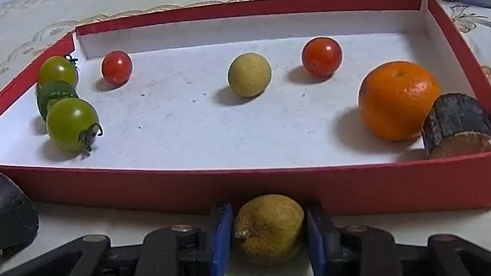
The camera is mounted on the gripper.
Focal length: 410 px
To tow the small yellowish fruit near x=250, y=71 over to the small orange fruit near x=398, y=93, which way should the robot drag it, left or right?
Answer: Right
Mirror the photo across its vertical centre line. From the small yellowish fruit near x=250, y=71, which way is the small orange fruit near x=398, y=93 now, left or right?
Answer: Left
